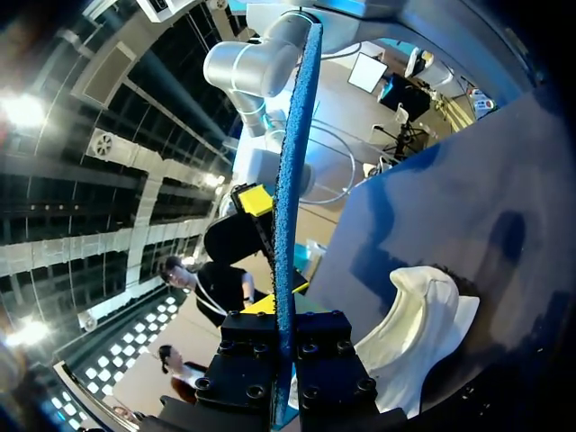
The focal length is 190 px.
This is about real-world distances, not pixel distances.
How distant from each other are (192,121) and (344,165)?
4.337 m

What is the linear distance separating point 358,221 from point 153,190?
16.070ft

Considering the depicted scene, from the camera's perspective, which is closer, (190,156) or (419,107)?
(419,107)

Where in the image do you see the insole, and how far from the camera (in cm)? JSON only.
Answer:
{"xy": [292, 180], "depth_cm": 6.6}

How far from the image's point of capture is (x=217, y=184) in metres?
6.384

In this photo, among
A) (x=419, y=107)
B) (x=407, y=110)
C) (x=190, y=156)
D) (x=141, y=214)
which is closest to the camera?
(x=419, y=107)

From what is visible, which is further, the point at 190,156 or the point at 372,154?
the point at 190,156

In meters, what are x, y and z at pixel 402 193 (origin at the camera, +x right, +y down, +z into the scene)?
(0.304, -0.069, 0.429)

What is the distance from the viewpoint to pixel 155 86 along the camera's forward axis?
254.5 centimetres

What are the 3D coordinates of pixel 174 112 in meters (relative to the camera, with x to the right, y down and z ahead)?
(-2.719, -2.626, 3.477)

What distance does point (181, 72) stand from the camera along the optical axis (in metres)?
2.773

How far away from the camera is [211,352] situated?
185.2cm

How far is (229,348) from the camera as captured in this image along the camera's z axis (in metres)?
0.063

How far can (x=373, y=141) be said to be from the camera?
5.797 feet

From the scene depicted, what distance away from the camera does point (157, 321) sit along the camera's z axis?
3.745 metres

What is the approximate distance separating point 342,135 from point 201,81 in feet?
13.159

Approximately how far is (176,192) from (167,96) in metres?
2.701

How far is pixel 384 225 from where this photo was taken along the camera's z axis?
18.64 inches
